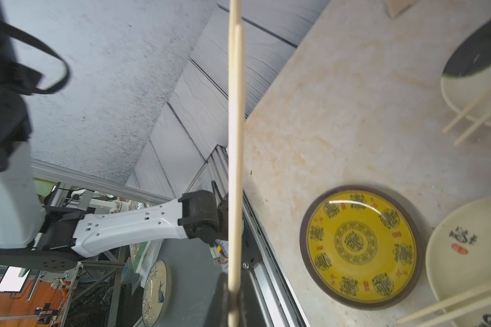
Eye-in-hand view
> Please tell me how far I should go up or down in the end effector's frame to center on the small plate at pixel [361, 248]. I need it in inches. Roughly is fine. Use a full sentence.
For the arm to point straight at the small plate at pixel [361, 248], its up/down shift in the gripper frame is 5in down.
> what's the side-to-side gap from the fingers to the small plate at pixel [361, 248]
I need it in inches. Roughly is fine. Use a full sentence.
The lateral offset of the small plate at pixel [361, 248] from the gripper fingertips is 7in to the right.
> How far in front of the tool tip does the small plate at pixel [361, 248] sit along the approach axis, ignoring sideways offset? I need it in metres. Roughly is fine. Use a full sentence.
Counting only the direction the gripper points, the small plate at pixel [361, 248] is ahead of the jaw tips by 0.13m.
